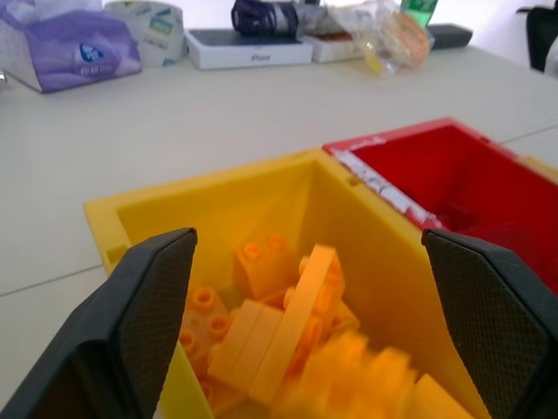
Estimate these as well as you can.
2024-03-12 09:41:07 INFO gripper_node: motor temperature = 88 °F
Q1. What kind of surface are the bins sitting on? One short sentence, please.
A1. They are sitting on a plain, light-coloured tabletop.

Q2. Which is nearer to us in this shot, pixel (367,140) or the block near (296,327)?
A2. the block near (296,327)

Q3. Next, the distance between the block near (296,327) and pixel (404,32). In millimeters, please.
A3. 587 mm

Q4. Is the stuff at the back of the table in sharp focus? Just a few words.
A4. No, it's somewhat blurry.

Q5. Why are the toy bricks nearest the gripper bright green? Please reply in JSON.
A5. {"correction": "The toy bricks nearest the gripper are orange, not bright green."}

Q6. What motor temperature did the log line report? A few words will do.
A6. 88 °F

